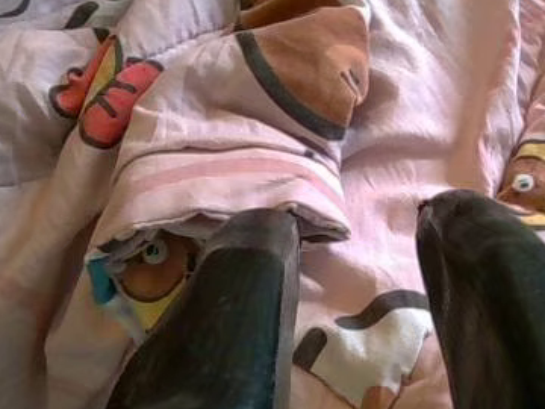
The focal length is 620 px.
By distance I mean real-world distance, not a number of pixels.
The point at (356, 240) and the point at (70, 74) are 18.9 cm apart.
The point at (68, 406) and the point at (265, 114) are 20.3 cm apart.
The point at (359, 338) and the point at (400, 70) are 17.7 cm apart.
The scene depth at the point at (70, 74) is 36.3 cm.
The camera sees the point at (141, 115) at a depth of 32.8 cm.
